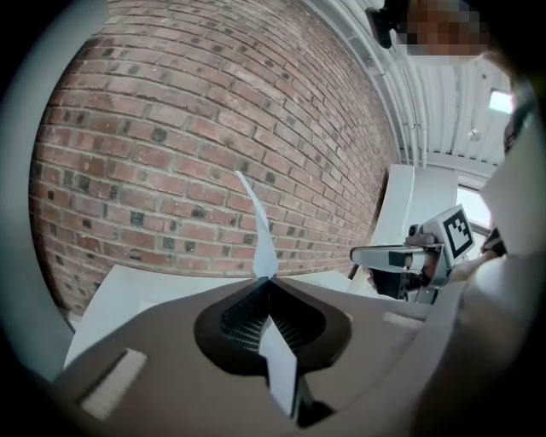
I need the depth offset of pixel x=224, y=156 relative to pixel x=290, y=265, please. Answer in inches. -11 inches
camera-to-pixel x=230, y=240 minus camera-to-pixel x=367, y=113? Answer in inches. -11 inches
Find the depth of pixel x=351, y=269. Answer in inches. 50 inches
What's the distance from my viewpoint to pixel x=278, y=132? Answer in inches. 16 inches
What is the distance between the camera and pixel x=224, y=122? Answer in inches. 13 inches
